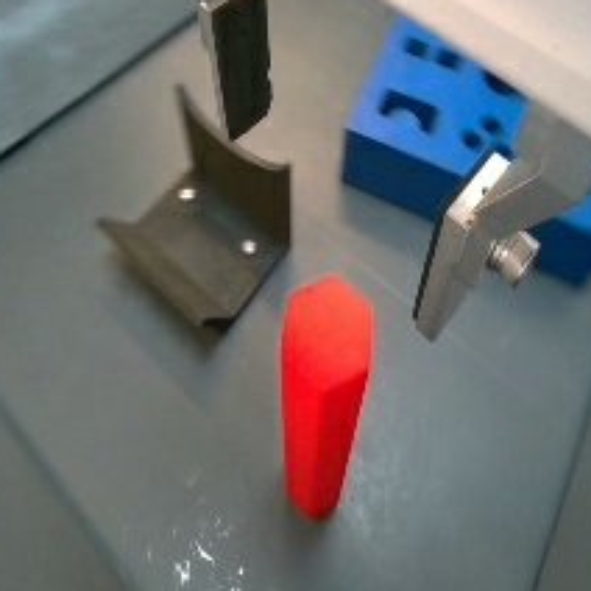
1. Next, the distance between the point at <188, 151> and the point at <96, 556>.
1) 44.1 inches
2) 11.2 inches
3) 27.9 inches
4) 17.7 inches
2) 11.2 inches
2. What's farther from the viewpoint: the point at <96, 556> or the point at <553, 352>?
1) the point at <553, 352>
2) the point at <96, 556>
1) the point at <553, 352>
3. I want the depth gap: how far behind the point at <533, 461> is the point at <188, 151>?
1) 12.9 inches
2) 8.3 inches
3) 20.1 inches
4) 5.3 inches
4) 5.3 inches
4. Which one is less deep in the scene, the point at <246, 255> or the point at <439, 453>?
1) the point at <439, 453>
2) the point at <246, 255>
1) the point at <439, 453>
